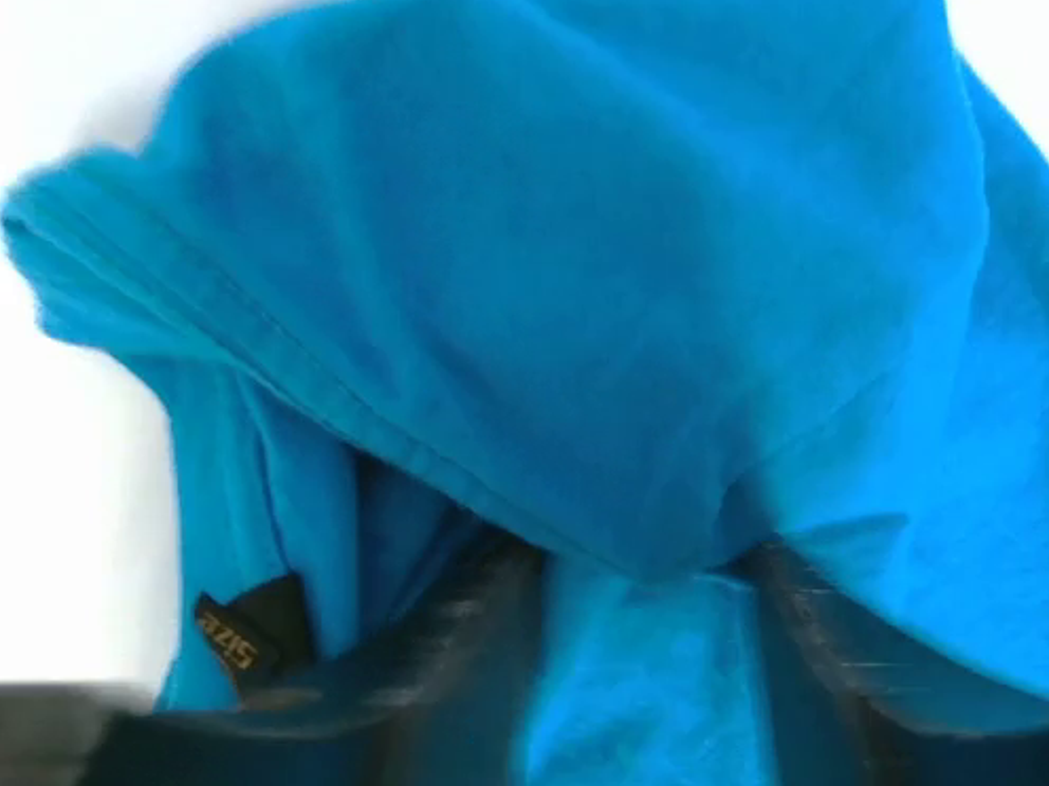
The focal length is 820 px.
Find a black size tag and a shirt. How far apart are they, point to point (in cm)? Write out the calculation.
Black size tag: pixel (248, 626), depth ≈ 13.3 cm
Shirt: pixel (603, 273), depth ≈ 12.9 cm
Difference in the image plane ≈ 8.1 cm
Depth difference = 13.3 − 12.9 = 0.4 cm
Total distance = √(difference in the image plane² + depth difference²) = √(8.1² + 0.4²) = 8.1 cm
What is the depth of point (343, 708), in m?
0.070
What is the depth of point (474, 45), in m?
0.122
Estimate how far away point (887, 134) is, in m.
0.130
